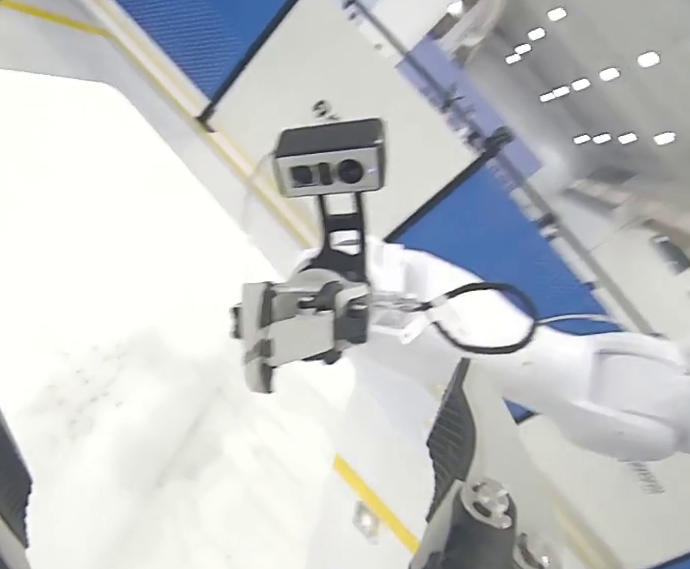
the surface at (305,49) distance from lens:
2.98 m.
closer to camera (the surface at (384,503) vs the surface at (660,118)):
The surface at (384,503).
estimated depth of the surface at (419,485):
2.27 m.
